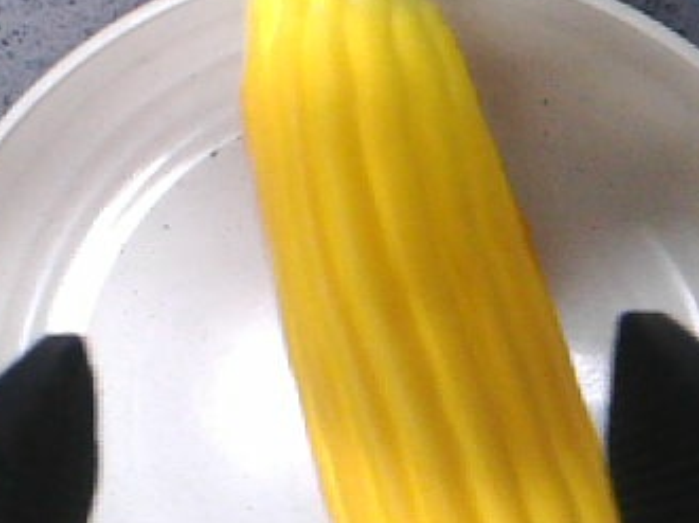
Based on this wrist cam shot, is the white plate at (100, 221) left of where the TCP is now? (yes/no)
Yes
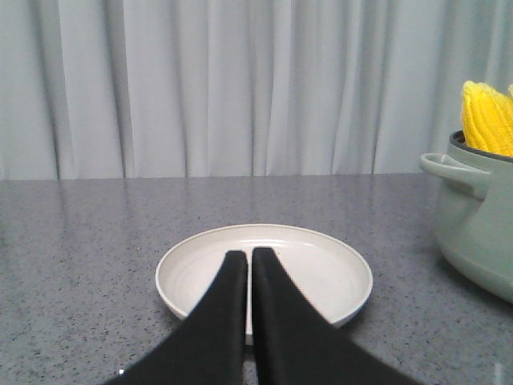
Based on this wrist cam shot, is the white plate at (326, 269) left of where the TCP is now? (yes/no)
No
